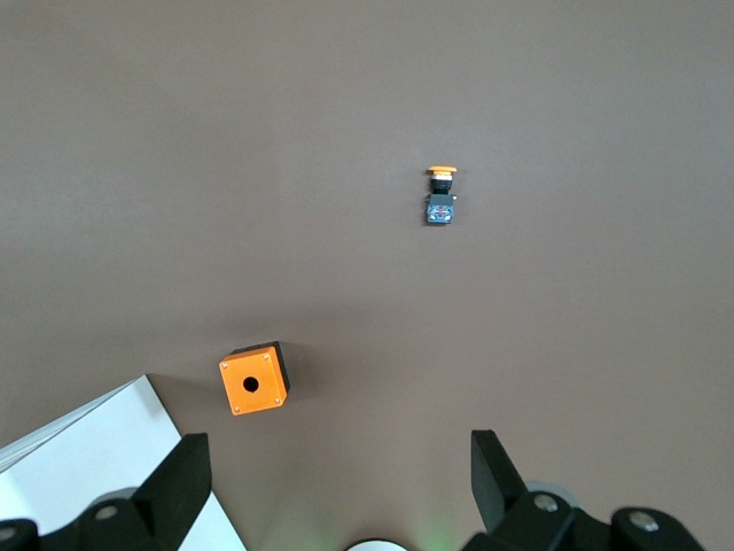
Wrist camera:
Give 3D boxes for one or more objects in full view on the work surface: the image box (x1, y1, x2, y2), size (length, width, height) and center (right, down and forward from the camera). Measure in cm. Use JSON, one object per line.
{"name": "small blue toy figure", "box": [427, 166, 456, 225], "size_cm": [7.5, 3.5, 2.4], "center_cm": [10.3, -11.2, 62.0]}

